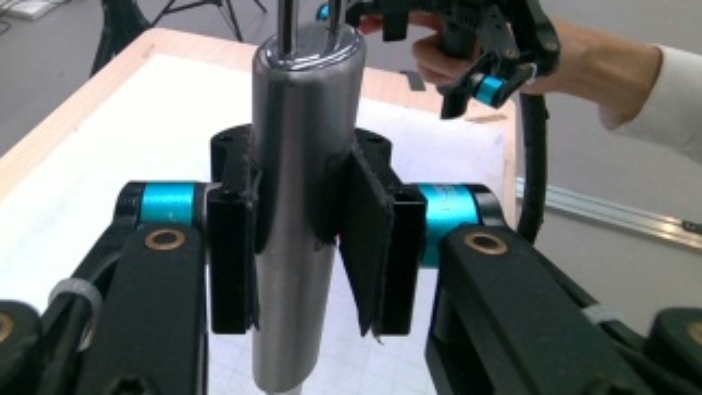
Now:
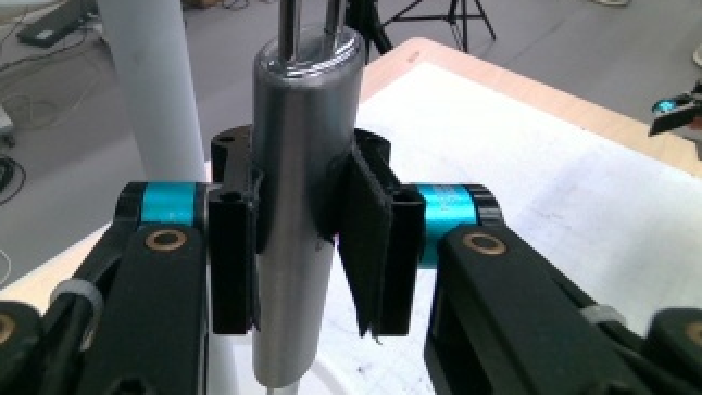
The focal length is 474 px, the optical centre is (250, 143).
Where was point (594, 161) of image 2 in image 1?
hidden
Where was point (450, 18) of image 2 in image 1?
[216, 0]
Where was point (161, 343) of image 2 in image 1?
on the gripper
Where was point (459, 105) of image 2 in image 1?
[195, 92]
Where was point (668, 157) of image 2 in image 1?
[387, 94]
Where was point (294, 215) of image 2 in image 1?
moved
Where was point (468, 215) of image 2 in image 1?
on the gripper
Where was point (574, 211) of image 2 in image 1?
hidden
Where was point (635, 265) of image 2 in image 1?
hidden
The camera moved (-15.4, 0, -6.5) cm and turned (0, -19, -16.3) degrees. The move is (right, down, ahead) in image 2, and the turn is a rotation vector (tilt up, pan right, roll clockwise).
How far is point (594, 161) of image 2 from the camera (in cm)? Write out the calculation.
Same point in image 1: hidden, so can't triangulate
Depth: about 61.3 cm
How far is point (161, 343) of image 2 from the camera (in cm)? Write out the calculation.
Same point in image 1: it moves with the camera, so can't triangulate
Depth: about 5.2 cm
